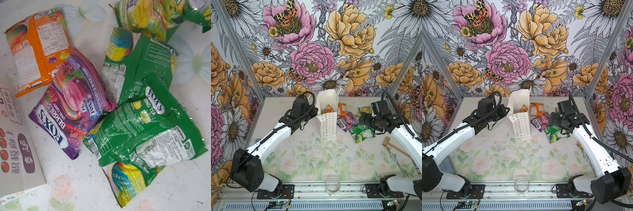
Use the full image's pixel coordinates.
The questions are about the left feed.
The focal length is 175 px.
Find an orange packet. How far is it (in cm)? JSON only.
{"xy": [38, 49], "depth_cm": 33.2}
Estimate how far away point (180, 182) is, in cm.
28.0
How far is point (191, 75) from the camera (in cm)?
29.1
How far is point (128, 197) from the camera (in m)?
0.29
